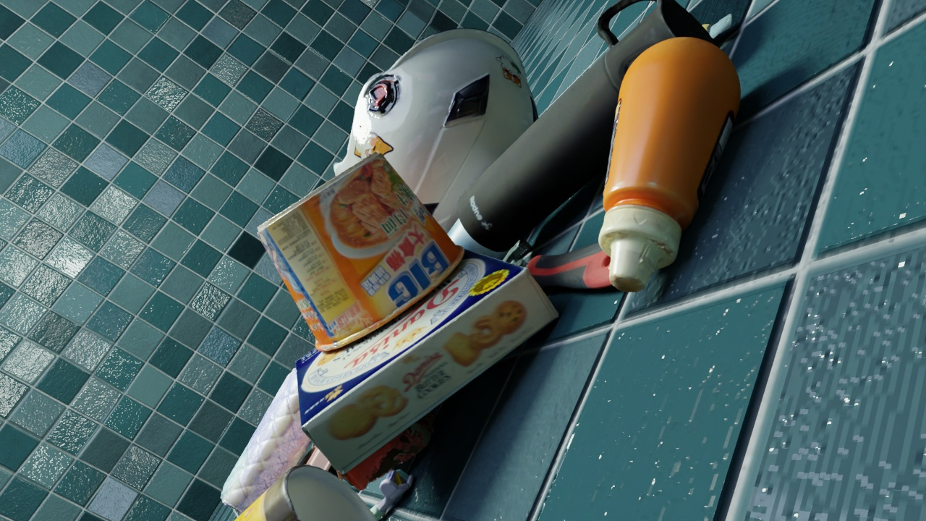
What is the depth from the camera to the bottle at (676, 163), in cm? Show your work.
Edges: (704, 39), (612, 285)
True size across the view ≈ 14.4 cm
Apparent size = sqrt((704 - 612)^2 + (285 - 39)^2) = 263 px
Focal length ≈ 660 px
Depth = focal length * true size / apparent size = 660 * 14.4 / 263 = 36.1 cm
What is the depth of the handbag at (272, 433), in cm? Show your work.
Edges: (296, 370), (221, 500)
True size across the view ≈ 20.2 cm
Apparent size = sqrt((296 - 221)^2 + (500 - 370)^2) = 150 px
Depth = focal length * true size / apparent size = 660 * 20.2 / 150 = 88.9 cm
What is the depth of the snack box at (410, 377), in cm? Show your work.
Edges: (304, 430), (526, 269)
True size across the view ≈ 21.2 cm
Apparent size = sqrt((526 - 304)^2 + (430 - 269)^2) = 274 px
Depth = focal length * true size / apparent size = 660 * 21.2 / 274 = 51.1 cm
